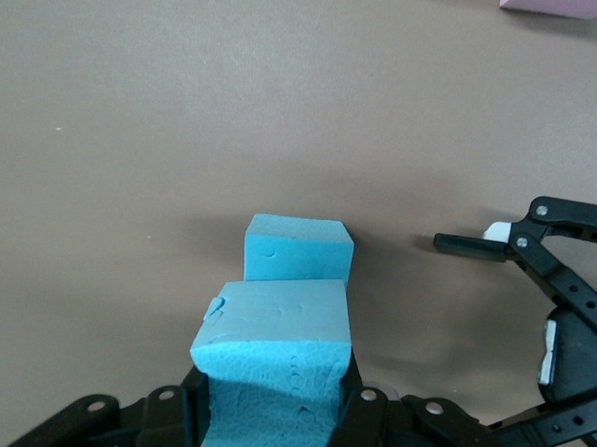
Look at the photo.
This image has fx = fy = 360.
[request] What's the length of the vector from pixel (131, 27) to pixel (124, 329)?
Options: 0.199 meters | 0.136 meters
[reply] 0.199 meters
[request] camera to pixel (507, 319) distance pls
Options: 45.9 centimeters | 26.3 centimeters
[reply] 26.3 centimeters
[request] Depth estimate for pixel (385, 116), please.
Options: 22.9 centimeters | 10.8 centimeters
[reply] 22.9 centimeters
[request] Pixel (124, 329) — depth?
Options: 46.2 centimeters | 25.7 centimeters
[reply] 25.7 centimeters
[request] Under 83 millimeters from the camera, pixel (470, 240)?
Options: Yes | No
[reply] No
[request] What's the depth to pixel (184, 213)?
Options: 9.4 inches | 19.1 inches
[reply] 9.4 inches
